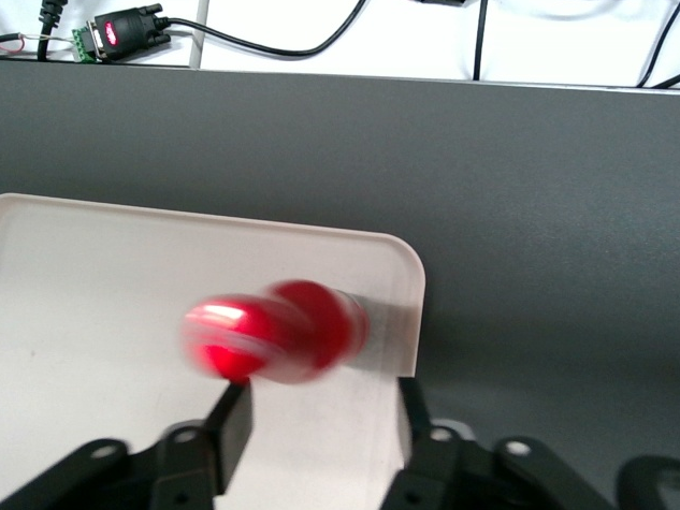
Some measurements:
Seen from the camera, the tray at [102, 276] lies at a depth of 13 in.
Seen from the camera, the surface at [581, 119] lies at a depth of 12 in.
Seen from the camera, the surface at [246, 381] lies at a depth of 6 in.
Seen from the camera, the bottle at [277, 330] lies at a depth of 6 in.
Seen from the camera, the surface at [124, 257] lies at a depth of 13 in.
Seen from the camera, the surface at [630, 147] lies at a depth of 11 in.
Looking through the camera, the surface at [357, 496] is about 11 in away.
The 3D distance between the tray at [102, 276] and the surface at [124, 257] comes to 1 in.
